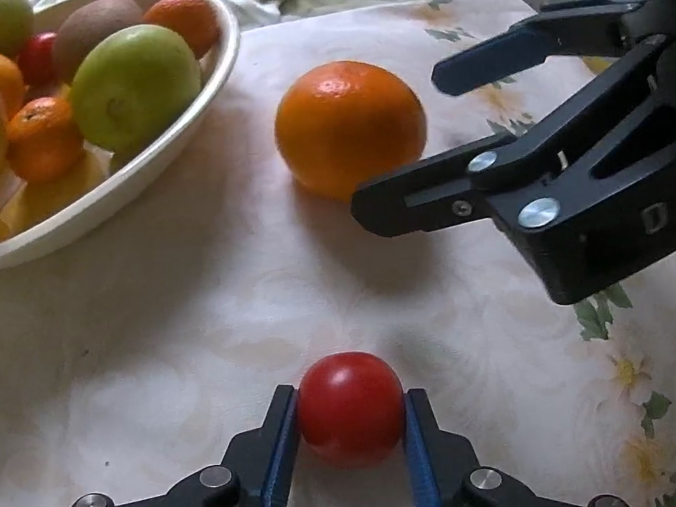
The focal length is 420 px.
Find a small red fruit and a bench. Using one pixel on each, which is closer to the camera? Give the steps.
Small red fruit: at (349, 418), depth ≈ 10.4 cm
Bench: at (151, 366), depth ≈ 12.7 cm
Depths: 10.4 < 12.7
Answer: small red fruit
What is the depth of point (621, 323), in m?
0.16
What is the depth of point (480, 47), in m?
0.15
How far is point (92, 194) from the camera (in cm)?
11.1
